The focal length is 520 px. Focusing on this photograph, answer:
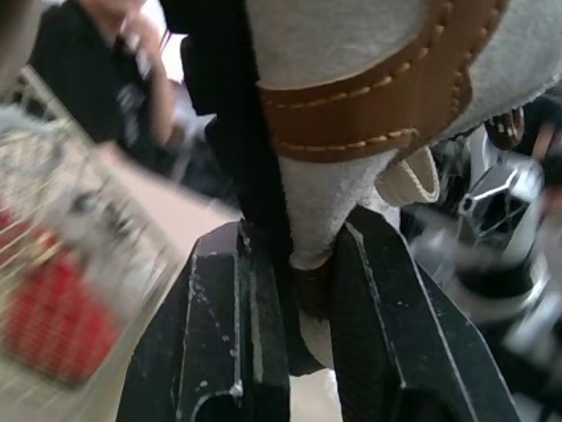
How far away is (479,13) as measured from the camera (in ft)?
0.193

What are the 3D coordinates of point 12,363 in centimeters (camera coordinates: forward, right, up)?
(29.9, -15.8, -8.9)

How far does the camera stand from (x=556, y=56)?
6.3cm

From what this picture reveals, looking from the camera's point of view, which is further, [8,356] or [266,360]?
[8,356]

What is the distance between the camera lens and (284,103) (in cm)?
6.3

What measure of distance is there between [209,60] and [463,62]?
3.0 cm

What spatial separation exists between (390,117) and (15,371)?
0.304 m

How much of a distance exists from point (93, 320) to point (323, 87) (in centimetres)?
31.2

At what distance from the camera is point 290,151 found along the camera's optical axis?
6.6 centimetres

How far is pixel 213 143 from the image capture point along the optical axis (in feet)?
0.239

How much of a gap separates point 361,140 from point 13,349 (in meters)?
0.309

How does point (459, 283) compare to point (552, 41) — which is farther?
point (459, 283)

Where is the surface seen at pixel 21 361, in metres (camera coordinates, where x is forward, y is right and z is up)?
(0.303, -0.154, -0.090)

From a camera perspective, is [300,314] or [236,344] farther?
[300,314]

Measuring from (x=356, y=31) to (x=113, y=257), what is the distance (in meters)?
0.355

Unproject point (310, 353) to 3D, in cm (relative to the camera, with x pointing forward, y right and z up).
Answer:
(10.0, 0.5, -2.7)

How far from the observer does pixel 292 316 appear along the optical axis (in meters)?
0.093

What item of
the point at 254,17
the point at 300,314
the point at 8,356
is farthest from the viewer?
the point at 8,356

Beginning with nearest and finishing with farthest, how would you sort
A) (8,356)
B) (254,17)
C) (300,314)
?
(254,17), (300,314), (8,356)

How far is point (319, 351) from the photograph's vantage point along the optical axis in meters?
0.099

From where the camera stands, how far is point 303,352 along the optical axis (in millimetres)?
100

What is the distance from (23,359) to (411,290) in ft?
0.990

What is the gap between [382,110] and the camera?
0.207ft
